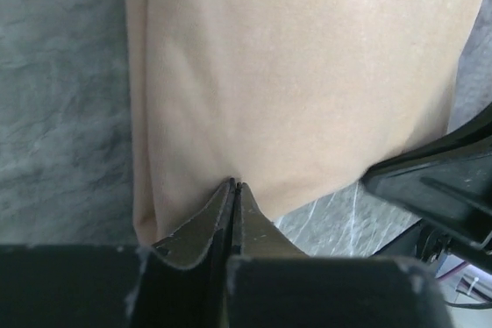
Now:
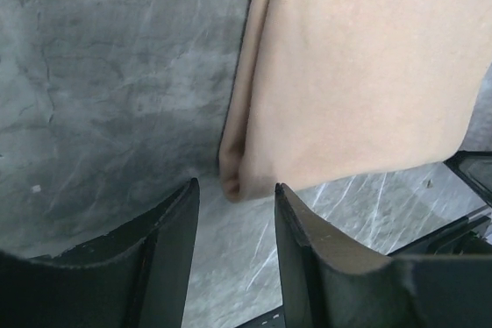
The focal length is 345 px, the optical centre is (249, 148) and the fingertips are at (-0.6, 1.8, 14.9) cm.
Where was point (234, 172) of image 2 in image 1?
[153, 239]
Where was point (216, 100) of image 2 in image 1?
[114, 168]
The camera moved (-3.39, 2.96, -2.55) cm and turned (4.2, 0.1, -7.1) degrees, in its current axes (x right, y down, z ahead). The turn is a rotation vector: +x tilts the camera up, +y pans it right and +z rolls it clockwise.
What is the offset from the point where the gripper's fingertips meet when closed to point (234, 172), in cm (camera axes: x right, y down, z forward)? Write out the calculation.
In image 1: (153, 239)
Lens distortion: small
Without the rotation = (153, 239) rotated by (-4.2, -0.1, 7.1) degrees = (138, 254)
Shift in x = 138 − 234 = -96 px
Pixels from centre = 138 − 249 = -111 px
Depth = (focal length × move right − pixels from centre × move ahead) / shift = (345 × (-3.39) − (-111) × (-2.55)) / (-96) = (-1169.55 − 283.05) / (-96) = -1452.6 / (-96) = 15.1 cm
Right of the camera = (x − centre x) × depth / focal length = (234 − 249) × 15.1 / 345 = -0.7 cm
Down from the camera = (y − centre y) × depth / focal length = (172 − 148) × 15.1 / 345 = 1.1 cm
From the fingertips = (right, down, depth) − fingertips = (-0.7, 1.1, 15.1) − (-0.6, 1.8, 14.9) = (-0.1, -0.7, 0.2) cm
Between the fingers? maybe
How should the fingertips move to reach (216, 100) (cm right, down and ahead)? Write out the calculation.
In image 1: (114, 168)
Lens distortion: small
Without the rotation = (114, 168) rotated by (-4.2, -0.1, 7.1) degrees = (110, 176)
Shift in x = 110 − 216 = -106 px
Pixels from centre = 110 − 249 = -139 px
Depth = (focal length × move right − pixels from centre × move ahead) / shift = (345 × (-3.39) − (-139) × (-2.55)) / (-106) = (-1169.55 − 354.45) / (-106) = -1524 / (-106) = 14.4 cm
Right of the camera = (x − centre x) × depth / focal length = (216 − 249) × 14.4 / 345 = -1.4 cm
Down from the camera = (y − centre y) × depth / focal length = (100 − 148) × 14.4 / 345 = -2.0 cm
From the fingertips = (right, down, depth) − fingertips = (-1.4, -2.0, 14.4) − (-0.6, 1.8, 14.9) = (-0.8, -3.8, -0.5) cm
Between the fingers? no
